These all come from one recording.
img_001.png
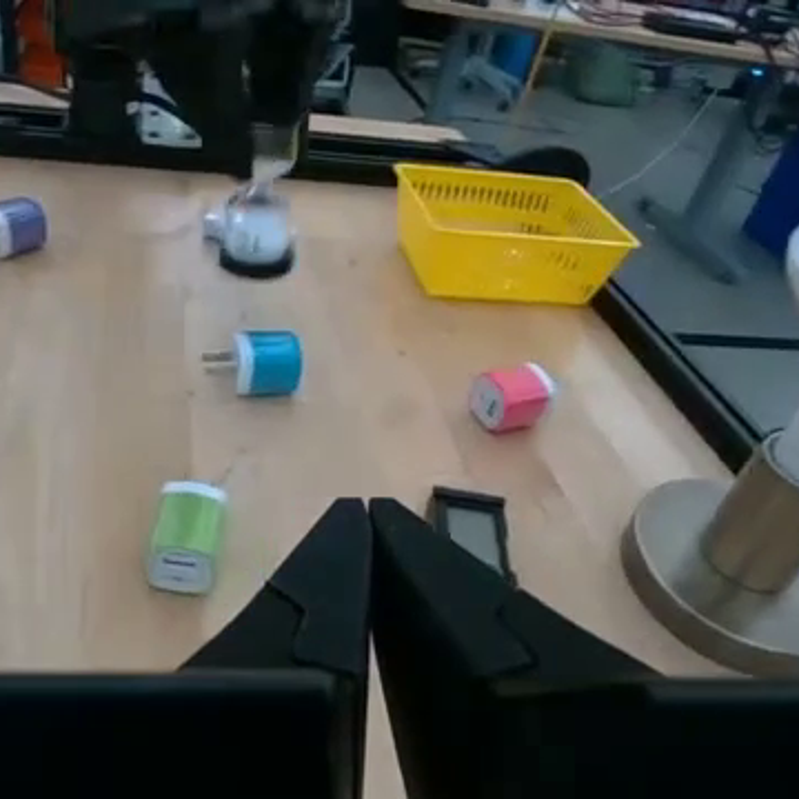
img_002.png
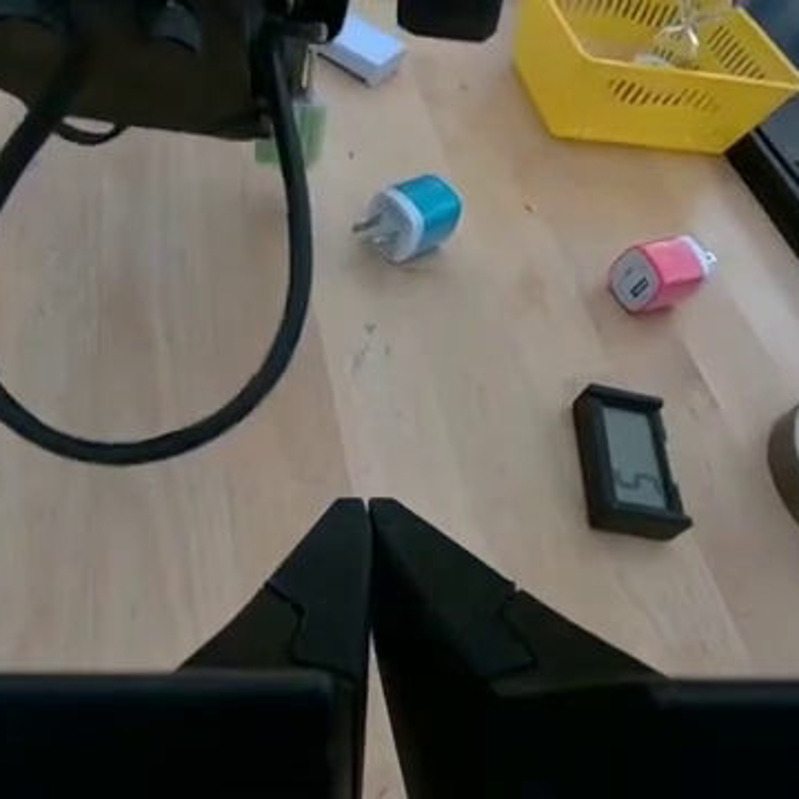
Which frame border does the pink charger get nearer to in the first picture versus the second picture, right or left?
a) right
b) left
b) left
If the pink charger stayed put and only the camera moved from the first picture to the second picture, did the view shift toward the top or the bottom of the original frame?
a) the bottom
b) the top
a) the bottom
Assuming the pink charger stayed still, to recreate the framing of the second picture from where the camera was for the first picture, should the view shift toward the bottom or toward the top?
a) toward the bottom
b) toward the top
a) toward the bottom
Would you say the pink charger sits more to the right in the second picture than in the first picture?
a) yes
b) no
a) yes
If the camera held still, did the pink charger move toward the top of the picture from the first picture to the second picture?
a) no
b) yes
b) yes
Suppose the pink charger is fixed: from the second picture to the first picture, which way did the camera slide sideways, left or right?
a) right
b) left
a) right
